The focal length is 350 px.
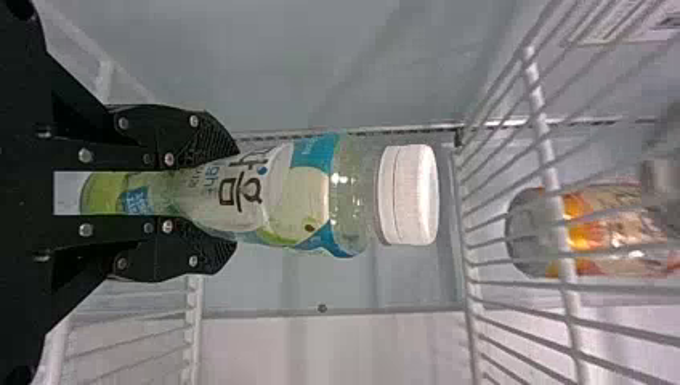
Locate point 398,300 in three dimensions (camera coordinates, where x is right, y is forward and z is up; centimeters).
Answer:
(5.7, 37.5, -11.8)

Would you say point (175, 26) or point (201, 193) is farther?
point (175, 26)

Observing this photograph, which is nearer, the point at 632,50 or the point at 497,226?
the point at 632,50

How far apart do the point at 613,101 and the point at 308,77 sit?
293mm

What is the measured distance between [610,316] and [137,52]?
1.545 feet

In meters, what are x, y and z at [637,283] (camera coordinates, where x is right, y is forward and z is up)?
(0.312, 0.368, -0.099)

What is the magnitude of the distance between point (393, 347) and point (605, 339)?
0.203 meters

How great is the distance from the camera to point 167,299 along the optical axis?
35.6cm

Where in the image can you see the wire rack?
[546,153]

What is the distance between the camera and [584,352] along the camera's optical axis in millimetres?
177

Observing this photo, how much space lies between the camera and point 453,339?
13.55 inches

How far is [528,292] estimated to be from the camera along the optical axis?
0.364 metres

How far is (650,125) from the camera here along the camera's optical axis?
38.1 centimetres

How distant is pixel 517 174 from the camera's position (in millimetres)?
380

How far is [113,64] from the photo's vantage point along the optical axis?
231 millimetres

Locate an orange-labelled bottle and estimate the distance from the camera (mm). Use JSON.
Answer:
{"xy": [597, 231], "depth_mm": 206}

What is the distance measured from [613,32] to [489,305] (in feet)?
0.813

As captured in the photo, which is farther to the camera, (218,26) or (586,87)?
(586,87)

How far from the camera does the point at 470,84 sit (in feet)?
0.967
